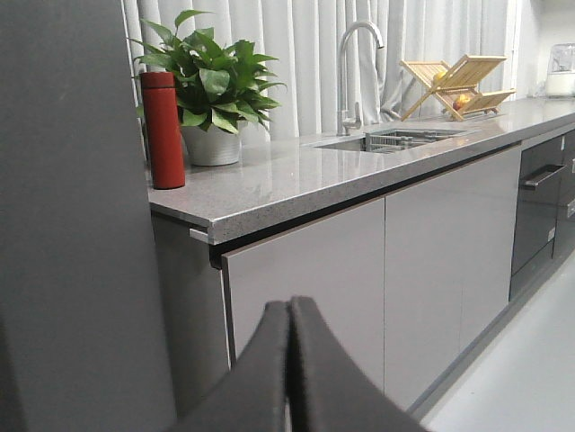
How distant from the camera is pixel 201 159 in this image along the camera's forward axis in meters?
1.105

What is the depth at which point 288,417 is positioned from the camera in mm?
88

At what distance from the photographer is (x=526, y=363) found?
1.678m

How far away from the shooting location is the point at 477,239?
4.694 ft

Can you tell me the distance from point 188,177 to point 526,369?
1.440 meters

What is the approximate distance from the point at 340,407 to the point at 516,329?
211.5 cm

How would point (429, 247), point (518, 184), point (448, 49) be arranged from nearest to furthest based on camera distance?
point (429, 247) < point (518, 184) < point (448, 49)

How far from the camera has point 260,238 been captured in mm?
755

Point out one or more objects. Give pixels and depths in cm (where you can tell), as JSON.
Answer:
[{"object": "tall faucet", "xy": [341, 88]}, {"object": "grey countertop", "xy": [296, 180]}, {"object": "potted plant", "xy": [211, 100], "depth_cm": 98.8}, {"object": "red bottle", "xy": [163, 130], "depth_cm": 83.9}, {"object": "dark grey panel", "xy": [72, 224]}, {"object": "wooden dish rack", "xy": [453, 85], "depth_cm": 207.4}]

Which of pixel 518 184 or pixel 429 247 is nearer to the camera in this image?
pixel 429 247

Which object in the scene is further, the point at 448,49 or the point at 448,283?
the point at 448,49

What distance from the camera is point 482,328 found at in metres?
1.602

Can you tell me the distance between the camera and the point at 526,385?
1557 millimetres

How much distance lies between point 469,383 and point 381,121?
1.175m

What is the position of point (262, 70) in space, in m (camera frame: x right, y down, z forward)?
(-0.071, -0.343, 1.114)

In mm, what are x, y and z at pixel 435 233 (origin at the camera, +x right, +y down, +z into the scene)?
(388, 72, 1184)

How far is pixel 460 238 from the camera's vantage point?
1.326 m

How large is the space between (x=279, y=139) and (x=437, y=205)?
66.9 cm
